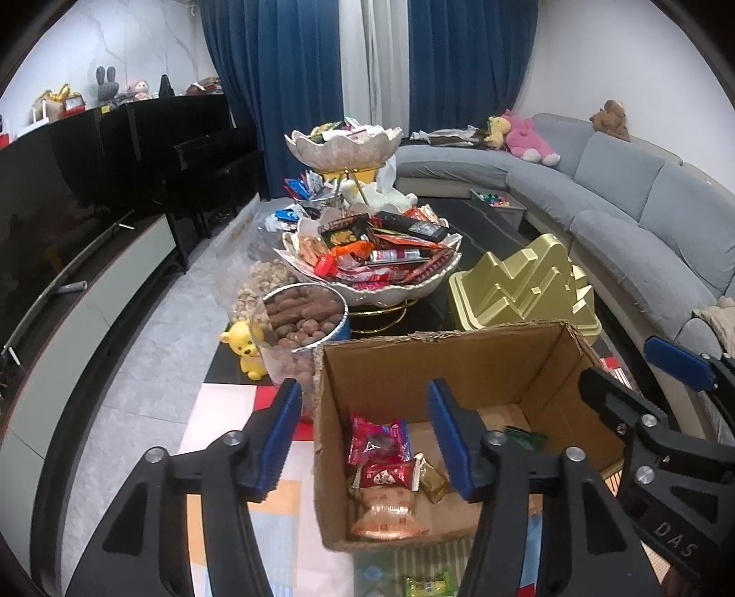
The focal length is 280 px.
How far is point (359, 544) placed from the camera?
10.5cm

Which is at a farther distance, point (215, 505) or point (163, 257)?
point (163, 257)

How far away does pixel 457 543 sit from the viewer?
0.201m

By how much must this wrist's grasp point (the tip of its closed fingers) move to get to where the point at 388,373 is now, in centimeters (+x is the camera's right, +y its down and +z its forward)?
(2.1, 1.8, 10.9)

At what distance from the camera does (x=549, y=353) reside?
0.808 ft

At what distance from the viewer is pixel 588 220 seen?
851 mm

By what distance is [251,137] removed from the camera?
1939 mm

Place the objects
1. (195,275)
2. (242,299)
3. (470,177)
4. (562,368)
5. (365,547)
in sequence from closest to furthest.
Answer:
(365,547), (562,368), (242,299), (195,275), (470,177)

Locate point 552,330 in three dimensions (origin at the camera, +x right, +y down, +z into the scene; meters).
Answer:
(0.180, 0.018, 0.227)

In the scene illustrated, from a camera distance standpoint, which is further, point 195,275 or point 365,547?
point 195,275

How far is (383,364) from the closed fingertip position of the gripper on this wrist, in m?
0.103

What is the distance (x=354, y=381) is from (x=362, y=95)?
240.0 cm

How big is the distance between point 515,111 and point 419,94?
3.142 ft

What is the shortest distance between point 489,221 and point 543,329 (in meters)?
0.643

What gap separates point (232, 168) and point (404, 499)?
1.956 meters

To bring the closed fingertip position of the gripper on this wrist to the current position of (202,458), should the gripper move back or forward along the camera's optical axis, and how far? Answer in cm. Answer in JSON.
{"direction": "back", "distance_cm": 6.5}

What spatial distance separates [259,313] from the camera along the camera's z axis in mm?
281

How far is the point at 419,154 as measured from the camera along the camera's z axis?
157.7cm

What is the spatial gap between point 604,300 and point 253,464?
1271 millimetres

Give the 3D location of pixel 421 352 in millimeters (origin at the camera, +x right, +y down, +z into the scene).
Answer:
(47, 33, 227)

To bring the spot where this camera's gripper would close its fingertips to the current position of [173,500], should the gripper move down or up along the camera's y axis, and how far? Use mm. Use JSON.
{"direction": "down", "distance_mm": 21}

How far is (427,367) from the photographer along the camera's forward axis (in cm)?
23.9

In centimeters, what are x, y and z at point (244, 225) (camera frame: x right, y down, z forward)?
(-19.5, -14.1, 41.4)

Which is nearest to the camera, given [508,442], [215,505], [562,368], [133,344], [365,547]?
[215,505]

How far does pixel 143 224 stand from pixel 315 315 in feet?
4.747

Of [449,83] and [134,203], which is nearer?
[134,203]

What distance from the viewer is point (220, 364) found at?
39.4 centimetres
